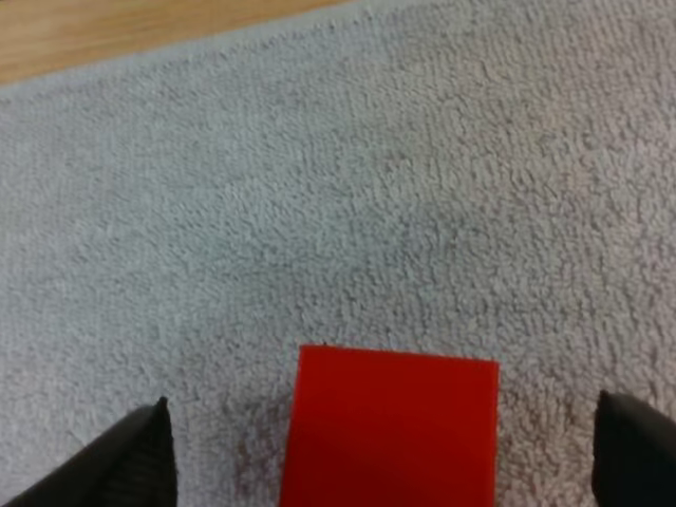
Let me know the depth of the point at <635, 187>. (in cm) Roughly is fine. Looks like 16 cm.
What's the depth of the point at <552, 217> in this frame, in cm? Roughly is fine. About 17 cm.
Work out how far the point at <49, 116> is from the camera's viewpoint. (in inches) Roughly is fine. Depth: 8 in.
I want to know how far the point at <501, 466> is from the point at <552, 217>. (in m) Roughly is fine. approx 0.06 m
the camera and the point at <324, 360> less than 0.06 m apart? No.
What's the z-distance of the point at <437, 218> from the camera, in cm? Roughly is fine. Approximately 17 cm.
